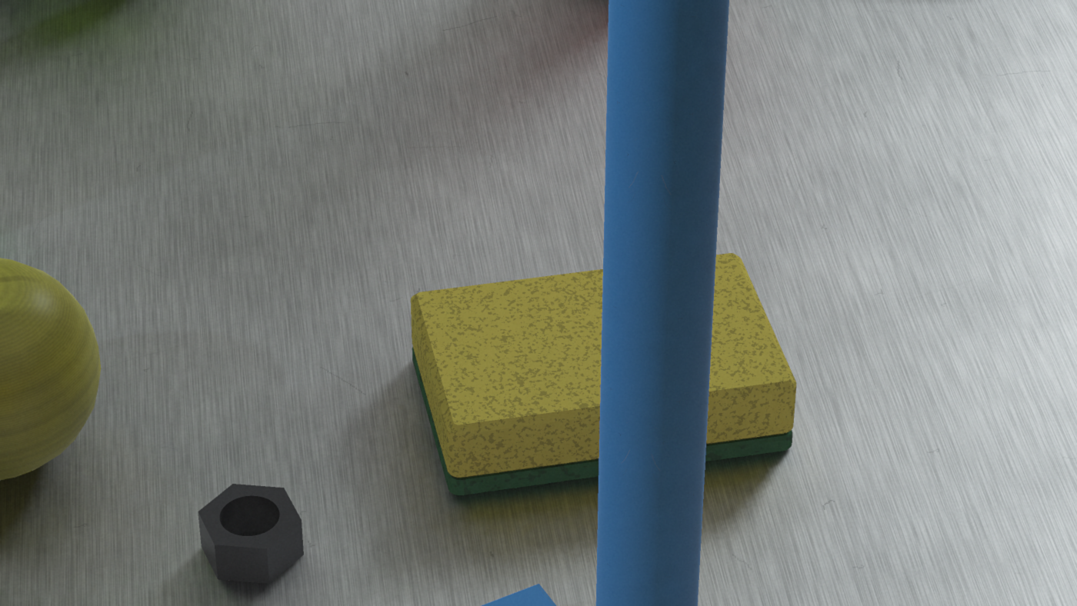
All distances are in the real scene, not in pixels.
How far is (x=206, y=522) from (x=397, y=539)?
0.055 m

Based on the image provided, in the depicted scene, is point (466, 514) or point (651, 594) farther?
point (466, 514)

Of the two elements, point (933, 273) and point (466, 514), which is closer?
point (466, 514)

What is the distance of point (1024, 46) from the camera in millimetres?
1001

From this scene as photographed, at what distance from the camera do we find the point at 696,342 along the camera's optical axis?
604 mm

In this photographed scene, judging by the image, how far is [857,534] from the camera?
797mm

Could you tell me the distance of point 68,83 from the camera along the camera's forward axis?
3.216ft

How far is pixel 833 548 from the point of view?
31.19 inches

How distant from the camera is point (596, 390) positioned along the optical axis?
2.646 feet

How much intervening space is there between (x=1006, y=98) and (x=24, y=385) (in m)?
0.377

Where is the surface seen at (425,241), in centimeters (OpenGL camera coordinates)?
(-3.7, 2.0, -90.7)

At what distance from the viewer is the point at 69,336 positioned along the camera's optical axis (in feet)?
2.596

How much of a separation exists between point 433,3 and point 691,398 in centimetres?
43.7

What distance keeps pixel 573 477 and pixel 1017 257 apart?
18.2cm

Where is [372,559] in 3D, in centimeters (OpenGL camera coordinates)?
(-4.7, -7.3, -78.8)

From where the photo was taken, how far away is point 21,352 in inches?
30.65

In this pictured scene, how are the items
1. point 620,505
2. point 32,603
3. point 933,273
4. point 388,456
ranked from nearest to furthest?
point 620,505, point 32,603, point 388,456, point 933,273
